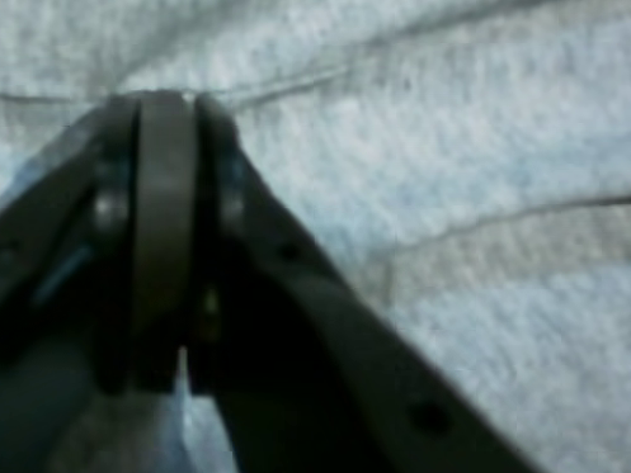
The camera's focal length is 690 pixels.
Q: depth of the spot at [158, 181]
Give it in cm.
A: About 9.5 cm.
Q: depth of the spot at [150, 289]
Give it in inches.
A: About 3.8 in.
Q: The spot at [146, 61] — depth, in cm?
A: About 12.2 cm.
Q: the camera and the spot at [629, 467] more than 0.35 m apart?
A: No.
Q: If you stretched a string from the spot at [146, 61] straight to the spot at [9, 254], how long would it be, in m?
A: About 0.055 m.
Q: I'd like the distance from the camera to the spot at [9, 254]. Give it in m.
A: About 0.080 m.
